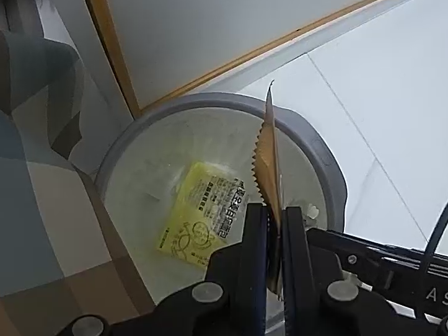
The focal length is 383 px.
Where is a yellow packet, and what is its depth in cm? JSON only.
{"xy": [204, 217], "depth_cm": 44.6}
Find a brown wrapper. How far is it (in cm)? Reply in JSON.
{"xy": [269, 161], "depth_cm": 11.3}
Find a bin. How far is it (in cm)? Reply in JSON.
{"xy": [321, 148], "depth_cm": 32.7}
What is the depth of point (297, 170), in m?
0.336
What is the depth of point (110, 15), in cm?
21.5
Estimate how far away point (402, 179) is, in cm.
57.2
